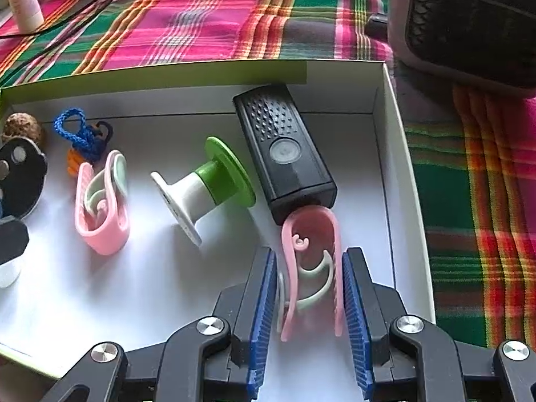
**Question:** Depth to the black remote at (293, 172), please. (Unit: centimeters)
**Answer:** 14 centimeters

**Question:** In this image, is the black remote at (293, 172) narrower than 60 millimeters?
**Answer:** Yes

